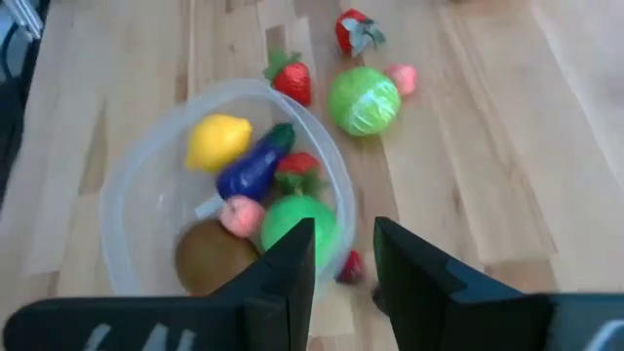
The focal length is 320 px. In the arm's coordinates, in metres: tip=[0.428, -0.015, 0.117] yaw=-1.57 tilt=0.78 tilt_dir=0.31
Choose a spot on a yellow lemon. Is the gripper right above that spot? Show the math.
Yellow lemon: at (218, 139)
Where the gripper would land: (381, 265)
Error right in the image ~ -0.109 m
Error up in the image ~ 0.087 m
Image right, in the arm's axes = (cos(yaw), sin(yaw)) = (cos(-1.57), sin(-1.57)) = (0.001, -1.000)
Image up, in the arm's axes = (-sin(yaw), cos(yaw)) = (1.000, 0.001)
Move = error right * image right + error up * image up = -0.109 * (0.001, -1.000) + 0.087 * (1.000, 0.001) = (0.087, 0.109) m
Goal = tip + move = (0.428, -0.015) + (0.087, 0.109) = (0.515, 0.094) m
Distance to move = sqrt(0.087**2 + 0.109**2) = 0.139 m
Lined up (within 0.02 m)? 0.139 >= 0.02, so no
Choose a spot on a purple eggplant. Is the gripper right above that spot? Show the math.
Purple eggplant: at (252, 168)
Where the gripper would land: (381, 265)
Error right in the image ~ -0.082 m
Error up in the image ~ 0.064 m
Image right, in the arm's axes = (cos(yaw), sin(yaw)) = (cos(-1.57), sin(-1.57)) = (0.001, -1.000)
Image up, in the arm's axes = (-sin(yaw), cos(yaw)) = (1.000, 0.001)
Move = error right * image right + error up * image up = -0.082 * (0.001, -1.000) + 0.064 * (1.000, 0.001) = (0.064, 0.082) m
Goal = tip + move = (0.428, -0.015) + (0.064, 0.082) = (0.492, 0.067) m
Distance to move = sqrt(0.064**2 + 0.082**2) = 0.104 m
Lined up (within 0.02 m)? 0.104 >= 0.02, so no
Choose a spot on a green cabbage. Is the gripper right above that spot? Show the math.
Green cabbage: at (364, 100)
Where the gripper would land: (381, 265)
Error right in the image ~ -0.001 m
Error up in the image ~ 0.103 m
Image right, in the arm's axes = (cos(yaw), sin(yaw)) = (cos(-1.57), sin(-1.57)) = (0.001, -1.000)
Image up, in the arm's axes = (-sin(yaw), cos(yaw)) = (1.000, 0.001)
Move = error right * image right + error up * image up = -0.001 * (0.001, -1.000) + 0.103 * (1.000, 0.001) = (0.103, 0.001) m
Goal = tip + move = (0.428, -0.015) + (0.103, 0.001) = (0.531, -0.014) m
Distance to move = sqrt(0.103**2 + 0.001**2) = 0.103 m
Lined up (within 0.02 m)? 0.103 >= 0.02, so no
